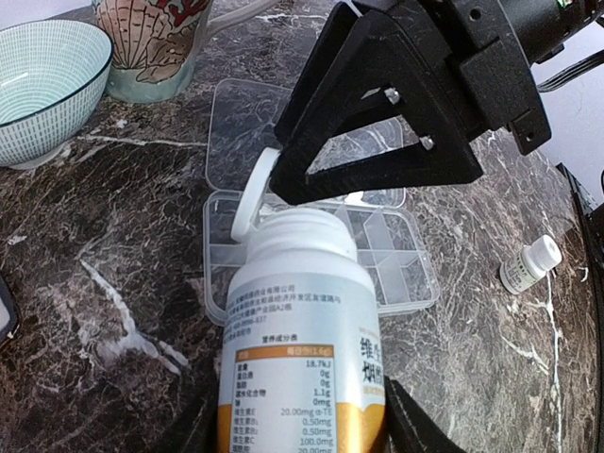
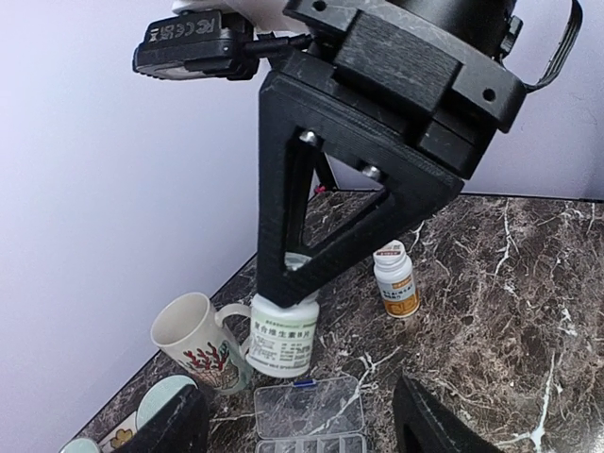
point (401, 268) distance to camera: 0.375 m.
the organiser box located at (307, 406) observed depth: 0.361 m.
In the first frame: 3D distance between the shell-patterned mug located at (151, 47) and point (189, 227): 0.114 m.
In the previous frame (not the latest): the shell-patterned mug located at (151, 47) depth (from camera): 0.162 m.
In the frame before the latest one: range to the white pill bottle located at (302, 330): 0.076 m.
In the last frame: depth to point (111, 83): 0.481 m.
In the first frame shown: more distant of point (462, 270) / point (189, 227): Point (462, 270).
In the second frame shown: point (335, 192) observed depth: 0.808 m.
